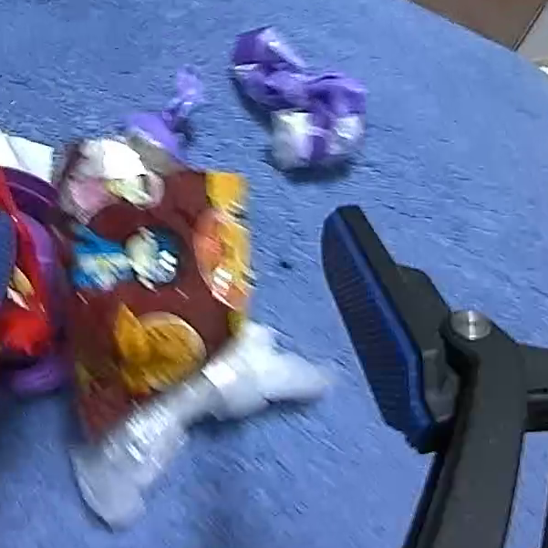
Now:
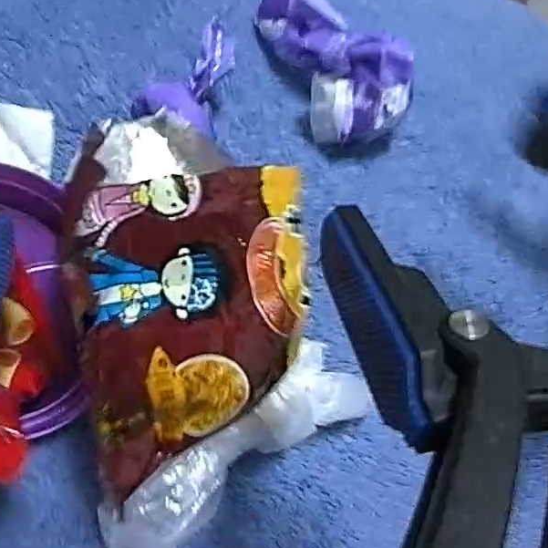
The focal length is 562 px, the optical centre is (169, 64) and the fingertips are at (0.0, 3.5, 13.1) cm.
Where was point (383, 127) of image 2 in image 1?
[340, 153]
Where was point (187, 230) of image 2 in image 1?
[151, 218]
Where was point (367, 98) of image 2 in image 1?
[323, 128]
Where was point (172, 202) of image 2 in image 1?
[140, 195]
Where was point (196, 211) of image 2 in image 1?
[159, 204]
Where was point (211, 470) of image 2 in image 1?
[172, 427]
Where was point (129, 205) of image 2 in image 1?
[105, 195]
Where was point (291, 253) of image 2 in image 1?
[236, 241]
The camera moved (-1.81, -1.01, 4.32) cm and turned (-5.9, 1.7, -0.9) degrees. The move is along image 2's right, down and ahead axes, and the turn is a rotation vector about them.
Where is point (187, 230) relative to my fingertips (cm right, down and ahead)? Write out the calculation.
Same point in image 1: (151, 218)
Lens distortion: small
Corrected for the turn = (151, 218) rotated by (5.9, -1.7, 0.9) degrees = (133, 157)
Shift in y = 157 - 230 = -73 px
Pixels from centre = 157 - 64 = 93 px
Depth = (focal length · move down - pixels from centre · move ahead) / shift = (562 · (-1.01) - 93 · 4.32) / (-73) = (-567.62 - 401.76) / (-73) = -969.38 / (-73) = 13.3 cm
Right of the camera = (x - centre x) · depth / focal length = (187 - 169) · 13.3 / 562 = 0.4 cm
Down from the camera = (y - centre y) · depth / focal length = (230 - 64) · 13.3 / 562 = 3.9 cm
Offset = (right, down, depth) - fingertips = (0.4, 3.9, 13.3) - (0.0, 3.5, 13.1) = (0.4, 0.4, 0.2) cm
Is that point where the fingertips would close? yes
